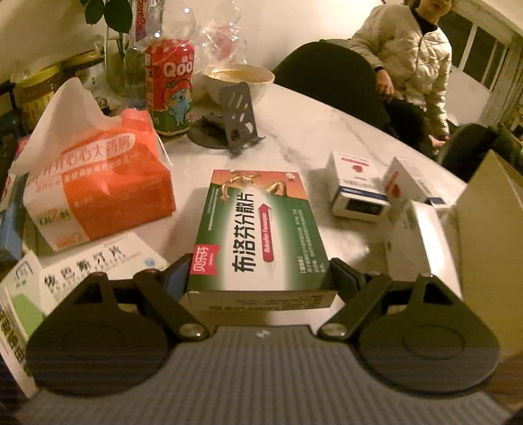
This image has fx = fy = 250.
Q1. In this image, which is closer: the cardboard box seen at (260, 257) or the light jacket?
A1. the cardboard box

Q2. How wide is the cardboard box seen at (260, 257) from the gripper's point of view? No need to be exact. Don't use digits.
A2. eight centimetres

